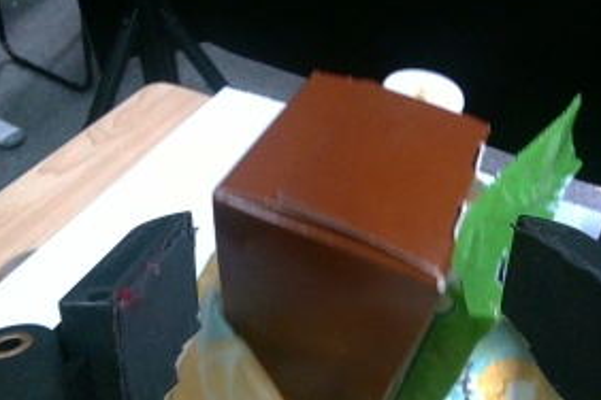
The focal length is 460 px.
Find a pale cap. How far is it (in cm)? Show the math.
Position in the image: (423, 84)
Opposite edges: (390, 73), (463, 99)
Span in the image = sqrt((463 - 390)**2 + (99 - 73)**2) = 77 px
True span ~ 2.7 cm
Distance from the camera = focal length * true span / span in the image = 460 * 2.7 / 77 = 16.1 cm
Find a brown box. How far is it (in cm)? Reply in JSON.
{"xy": [342, 239], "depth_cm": 8.6}
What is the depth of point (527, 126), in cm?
121.4
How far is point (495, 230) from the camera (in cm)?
14.4
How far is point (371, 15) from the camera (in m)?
1.21
